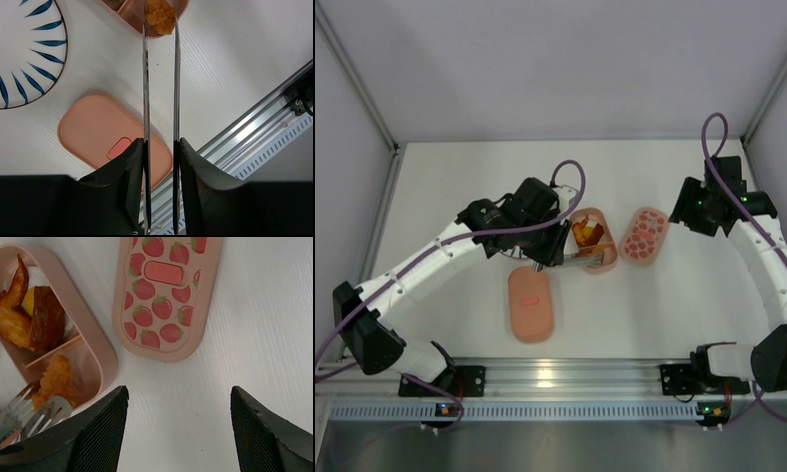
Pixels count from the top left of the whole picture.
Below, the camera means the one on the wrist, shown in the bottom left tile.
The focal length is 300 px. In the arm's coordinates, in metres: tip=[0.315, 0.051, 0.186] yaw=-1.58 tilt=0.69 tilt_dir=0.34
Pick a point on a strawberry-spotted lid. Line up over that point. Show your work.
Strawberry-spotted lid: at (169, 261)
Where the gripper would land: (223, 331)
Gap right in the image ≈ -0.055 m
Gap up in the image ≈ 0.069 m
Image right, in the arm's axes = (cos(yaw), sin(yaw)) = (cos(-1.58), sin(-1.58)) = (-0.009, -1.000)
Image up, in the arm's axes = (-sin(yaw), cos(yaw)) = (1.000, -0.009)
Move = gap right * image right + gap up * image up = -0.055 * (-0.009, -1.000) + 0.069 * (1.000, -0.009) = (0.069, 0.054) m
Goal = tip + move = (0.315, 0.051) + (0.069, 0.054) = (0.384, 0.105) m
Length of the move = sqrt(0.069^2 + 0.054^2) = 0.088 m
Lined up before moving (within 0.02 m)? 0.088 >= 0.02, so no
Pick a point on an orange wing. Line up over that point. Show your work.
Orange wing: at (10, 311)
Where the gripper would land: (223, 331)
Gap right in the image ≈ -0.239 m
Gap up in the image ≈ 0.013 m
Image right, in the arm's axes = (cos(yaw), sin(yaw)) = (cos(-1.58), sin(-1.58)) = (-0.009, -1.000)
Image up, in the arm's axes = (-sin(yaw), cos(yaw)) = (1.000, -0.009)
Move = gap right * image right + gap up * image up = -0.239 * (-0.009, -1.000) + 0.013 * (1.000, -0.009) = (0.015, 0.239) m
Goal = tip + move = (0.315, 0.051) + (0.015, 0.239) = (0.330, 0.290) m
Length of the move = sqrt(0.015^2 + 0.239^2) = 0.239 m
Lined up before moving (within 0.02 m)? 0.239 >= 0.02, so no
